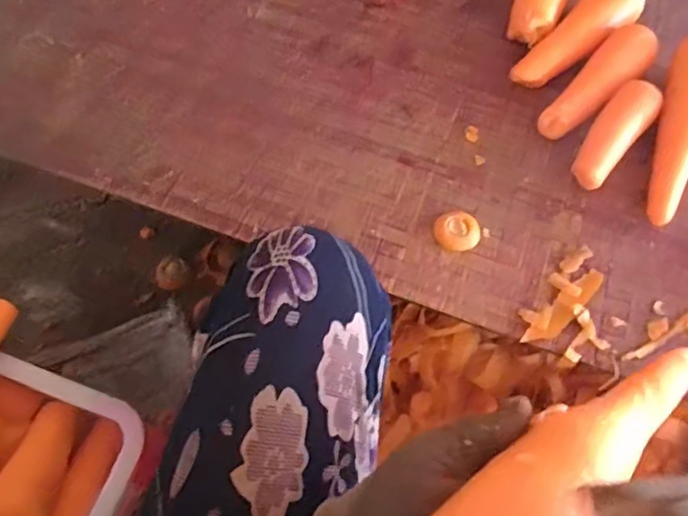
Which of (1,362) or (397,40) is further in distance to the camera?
(397,40)

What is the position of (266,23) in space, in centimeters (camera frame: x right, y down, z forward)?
(-8.1, -24.8, 62.5)

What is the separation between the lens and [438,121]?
55.6cm

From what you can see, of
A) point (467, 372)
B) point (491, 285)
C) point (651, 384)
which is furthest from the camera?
point (467, 372)

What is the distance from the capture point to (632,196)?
50.8cm

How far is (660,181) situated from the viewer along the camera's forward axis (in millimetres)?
489

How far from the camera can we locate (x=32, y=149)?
1.764 ft

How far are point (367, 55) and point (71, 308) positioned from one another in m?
0.572

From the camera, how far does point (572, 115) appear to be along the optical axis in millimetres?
526

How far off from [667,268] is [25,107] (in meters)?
0.594

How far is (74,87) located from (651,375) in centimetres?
55.0

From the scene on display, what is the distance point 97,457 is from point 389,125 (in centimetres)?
39.6

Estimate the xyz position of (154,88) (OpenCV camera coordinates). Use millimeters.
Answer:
(-180, -163, 578)

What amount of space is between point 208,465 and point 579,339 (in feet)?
0.927

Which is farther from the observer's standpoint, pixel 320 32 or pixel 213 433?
pixel 320 32

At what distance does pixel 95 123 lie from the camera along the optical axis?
552 mm

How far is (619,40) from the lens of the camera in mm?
538

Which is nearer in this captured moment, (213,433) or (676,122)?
(213,433)

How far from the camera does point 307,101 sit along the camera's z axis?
574 millimetres

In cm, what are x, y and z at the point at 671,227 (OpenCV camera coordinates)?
(28.5, -2.6, 49.6)

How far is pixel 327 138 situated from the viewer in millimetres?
553

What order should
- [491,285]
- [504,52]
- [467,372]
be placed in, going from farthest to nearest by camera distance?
[504,52], [467,372], [491,285]

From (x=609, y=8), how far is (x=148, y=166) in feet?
1.515
